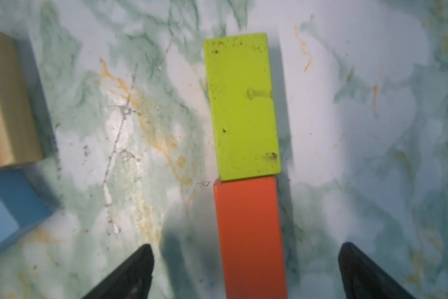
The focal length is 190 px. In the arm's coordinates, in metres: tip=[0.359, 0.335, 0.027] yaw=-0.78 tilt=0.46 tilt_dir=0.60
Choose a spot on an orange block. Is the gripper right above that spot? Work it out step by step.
Orange block: at (250, 244)
Spot straight below the gripper: (242, 254)
Error right in the image ≈ 0.002 m
Error up in the image ≈ 0.008 m
Image right, in the arm's axes = (cos(yaw), sin(yaw)) = (cos(-0.78), sin(-0.78)) = (0.711, -0.703)
Image up, in the arm's axes = (-sin(yaw), cos(yaw)) = (0.703, 0.711)
Move = error right × image right + error up × image up = 0.002 × (0.711, -0.703) + 0.008 × (0.703, 0.711) = (0.007, 0.004) m
Target = tip + move = (0.359, 0.335) + (0.007, 0.004) = (0.366, 0.339) m
Length of the move = √(0.007² + 0.004²) = 0.008 m
Lined up (within 0.02 m)? 0.008 < 0.02, so yes
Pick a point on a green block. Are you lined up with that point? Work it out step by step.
Green block: at (243, 105)
Spot straight below the gripper: (242, 254)
Error right in the image ≈ -0.002 m
Error up in the image ≈ 0.067 m
Image right, in the arm's axes = (cos(yaw), sin(yaw)) = (cos(-0.78), sin(-0.78)) = (0.711, -0.703)
Image up, in the arm's axes = (-sin(yaw), cos(yaw)) = (0.703, 0.711)
Move = error right × image right + error up × image up = -0.002 × (0.711, -0.703) + 0.067 × (0.703, 0.711) = (0.046, 0.049) m
Target = tip + move = (0.359, 0.335) + (0.046, 0.049) = (0.405, 0.384) m
Length of the move = √(0.046² + 0.049²) = 0.067 m
Lined up (within 0.02 m)? 0.067 ≥ 0.02, so no
